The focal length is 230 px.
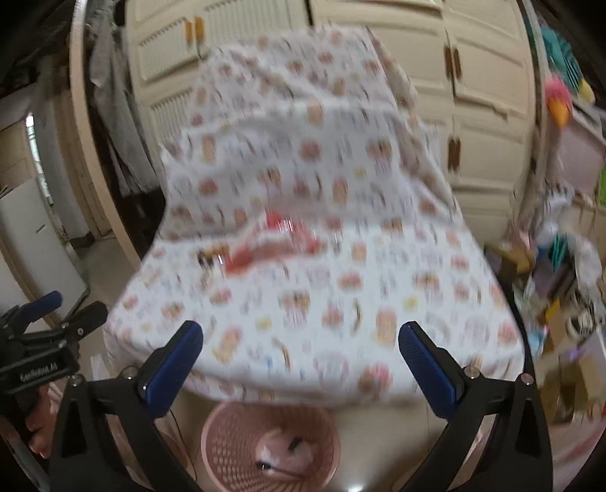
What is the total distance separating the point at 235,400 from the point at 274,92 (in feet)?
1.930

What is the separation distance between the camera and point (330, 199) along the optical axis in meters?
0.345

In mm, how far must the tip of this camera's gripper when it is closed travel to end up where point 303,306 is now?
131

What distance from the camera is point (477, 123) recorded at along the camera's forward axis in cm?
46.1

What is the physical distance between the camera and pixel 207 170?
1.039 feet

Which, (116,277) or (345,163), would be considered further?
(116,277)

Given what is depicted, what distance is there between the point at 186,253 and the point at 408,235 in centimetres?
38.1

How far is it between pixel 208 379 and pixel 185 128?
53.6 centimetres

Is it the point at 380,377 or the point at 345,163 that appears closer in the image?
the point at 380,377

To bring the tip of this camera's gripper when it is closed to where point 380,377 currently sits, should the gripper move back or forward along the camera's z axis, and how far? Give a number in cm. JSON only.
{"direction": "forward", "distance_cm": 5.1}

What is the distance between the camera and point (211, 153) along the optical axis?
0.307m

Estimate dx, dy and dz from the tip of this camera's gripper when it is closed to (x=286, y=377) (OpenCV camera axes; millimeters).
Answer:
(-15, 77, 66)

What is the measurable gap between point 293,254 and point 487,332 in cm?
27.9

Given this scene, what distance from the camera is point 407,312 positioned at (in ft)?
0.752

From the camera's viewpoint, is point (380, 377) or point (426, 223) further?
point (426, 223)

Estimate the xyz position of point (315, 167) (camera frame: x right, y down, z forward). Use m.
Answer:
(0.020, -0.126, 0.313)

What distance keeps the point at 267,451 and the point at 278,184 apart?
1.944 feet

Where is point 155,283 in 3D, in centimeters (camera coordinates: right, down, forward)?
(-23.6, 4.5, 32.1)

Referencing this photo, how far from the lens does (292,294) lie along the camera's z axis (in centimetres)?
27.6

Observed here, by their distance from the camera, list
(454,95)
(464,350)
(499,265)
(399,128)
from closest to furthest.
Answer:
(464,350), (399,128), (454,95), (499,265)

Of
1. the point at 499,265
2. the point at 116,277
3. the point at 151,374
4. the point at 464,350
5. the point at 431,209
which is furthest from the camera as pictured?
the point at 116,277

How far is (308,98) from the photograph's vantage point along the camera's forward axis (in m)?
0.418

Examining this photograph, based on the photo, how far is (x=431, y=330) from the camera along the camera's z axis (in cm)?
20.5

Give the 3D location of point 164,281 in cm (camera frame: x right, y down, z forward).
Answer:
(-22.1, 4.1, 32.5)

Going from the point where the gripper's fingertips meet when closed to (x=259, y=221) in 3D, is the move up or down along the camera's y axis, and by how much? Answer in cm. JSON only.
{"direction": "up", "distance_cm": 8.0}

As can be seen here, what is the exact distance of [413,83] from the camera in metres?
0.443

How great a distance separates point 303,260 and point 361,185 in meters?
0.140
